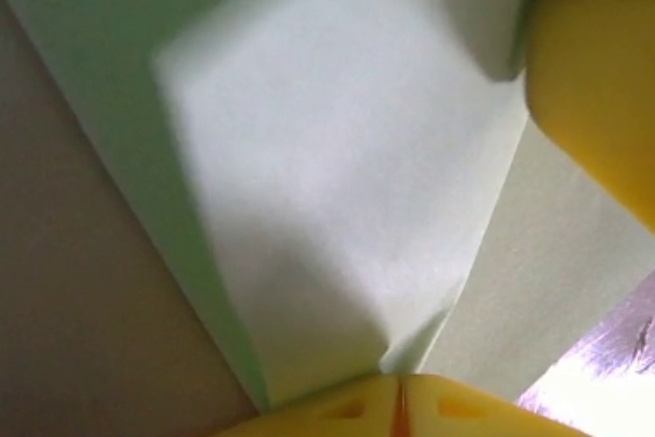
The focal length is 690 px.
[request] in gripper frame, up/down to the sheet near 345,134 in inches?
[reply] up: 1.6
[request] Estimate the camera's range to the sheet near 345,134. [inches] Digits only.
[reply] 2.9
